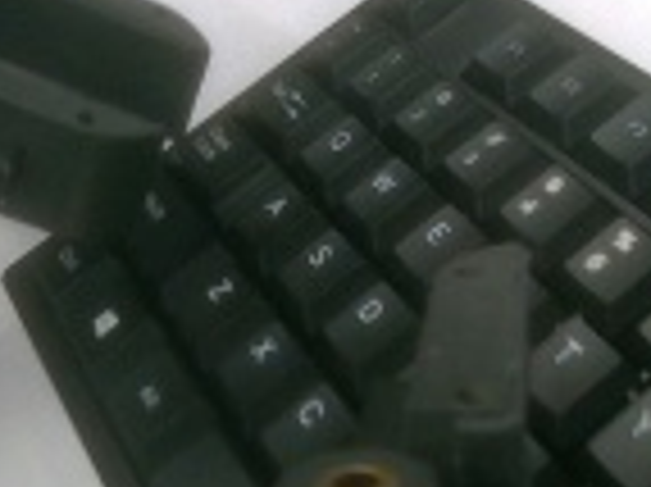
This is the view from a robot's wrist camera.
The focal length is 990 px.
The surface at <393, 161> and the surface at <129, 279>: distance?
[A] 59 mm
[B] 91 mm
[A]
Determine the additional camera distance of the surface at <293, 234> over the surface at <553, 248>.
[A] 30 mm
[B] 61 mm
[A]
Tell me the distance from the viewpoint to the surface at <393, 161>.
[A] 96 mm
[B] 197 mm
[B]
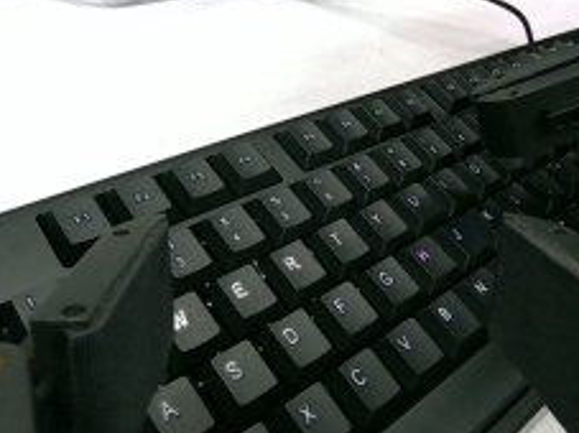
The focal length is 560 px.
The surface at <62, 14> and the surface at <118, 245>: distance?
[A] 353 mm
[B] 200 mm
[C] 113 mm
[B]
Tell me the distance from the viewpoint to the surface at <419, 243>.
[A] 130 mm
[B] 93 mm
[C] 66 mm
[D] 184 mm
[D]
